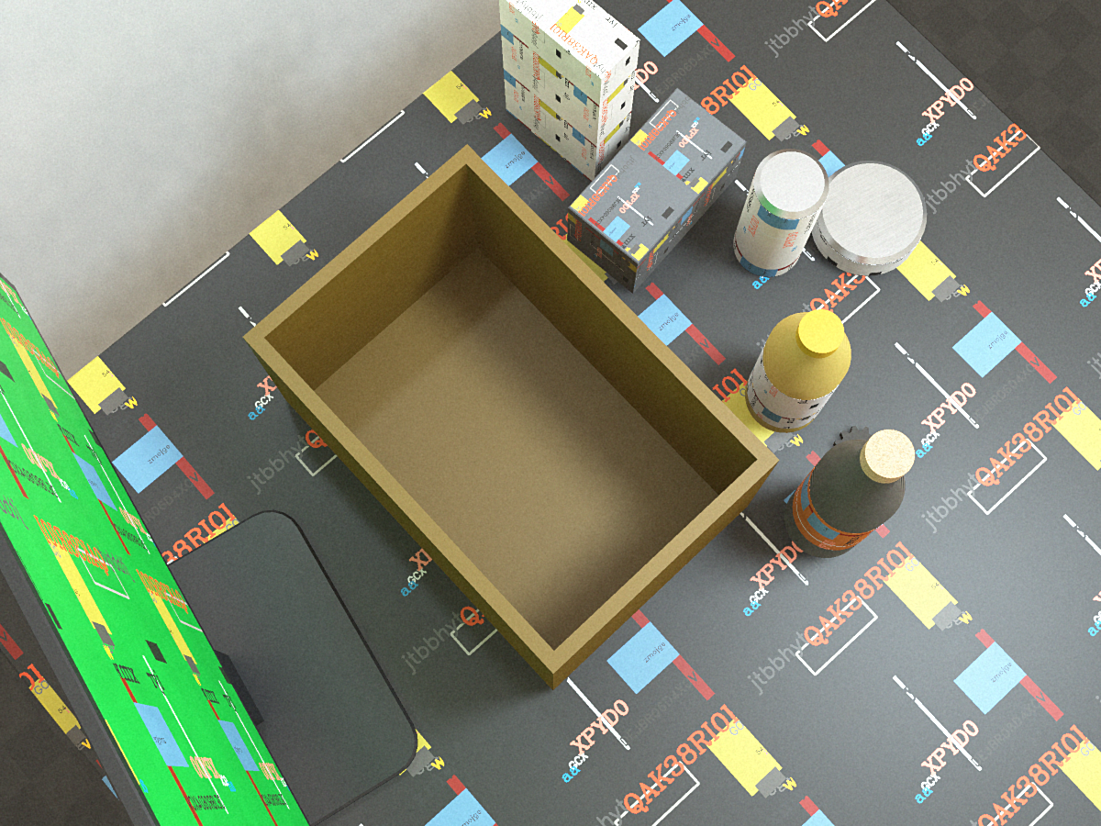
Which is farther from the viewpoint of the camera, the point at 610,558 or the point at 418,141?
the point at 418,141

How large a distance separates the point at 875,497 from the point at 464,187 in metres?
0.354

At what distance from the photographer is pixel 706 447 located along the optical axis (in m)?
1.083

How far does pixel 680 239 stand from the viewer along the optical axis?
1209 mm

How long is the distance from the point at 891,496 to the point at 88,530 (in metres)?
0.496

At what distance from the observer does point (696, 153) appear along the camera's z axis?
1.151 meters

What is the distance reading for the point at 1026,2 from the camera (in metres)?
2.085

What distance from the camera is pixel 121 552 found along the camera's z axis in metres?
0.885

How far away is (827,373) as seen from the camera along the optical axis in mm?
1045

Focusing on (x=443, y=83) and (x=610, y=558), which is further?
(x=443, y=83)

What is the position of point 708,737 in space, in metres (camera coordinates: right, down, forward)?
(0.115, 0.236, 1.121)

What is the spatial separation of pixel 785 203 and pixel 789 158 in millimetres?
34

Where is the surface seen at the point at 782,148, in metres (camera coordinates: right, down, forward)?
(0.185, -0.211, 1.230)

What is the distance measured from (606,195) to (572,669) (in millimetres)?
348

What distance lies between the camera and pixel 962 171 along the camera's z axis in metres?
1.225

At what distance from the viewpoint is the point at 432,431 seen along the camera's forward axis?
46.13 inches
